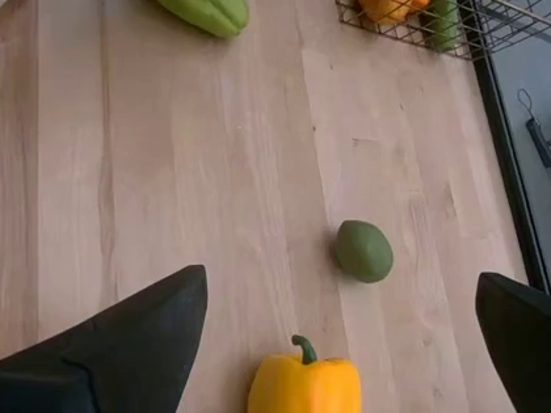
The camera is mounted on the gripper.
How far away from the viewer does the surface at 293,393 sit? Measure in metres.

approx. 0.275 metres

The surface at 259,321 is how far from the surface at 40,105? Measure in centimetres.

approx. 22.7 centimetres

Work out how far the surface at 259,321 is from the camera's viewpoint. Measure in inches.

approx. 13.5 inches

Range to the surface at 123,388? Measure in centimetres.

approx. 6.9 centimetres

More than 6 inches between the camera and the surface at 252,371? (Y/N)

Y

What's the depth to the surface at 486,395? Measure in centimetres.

approx. 43.6 centimetres

